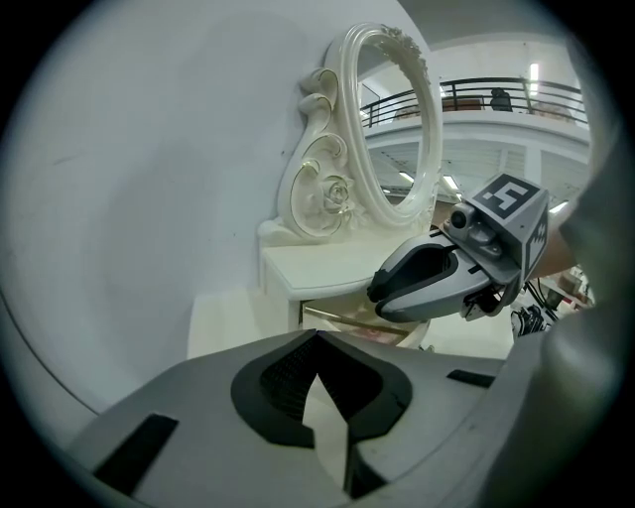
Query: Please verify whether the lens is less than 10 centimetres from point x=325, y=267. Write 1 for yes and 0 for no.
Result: 0
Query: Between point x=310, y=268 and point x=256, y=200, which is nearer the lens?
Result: Point x=310, y=268
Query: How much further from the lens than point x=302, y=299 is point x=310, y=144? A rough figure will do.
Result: ~6 centimetres
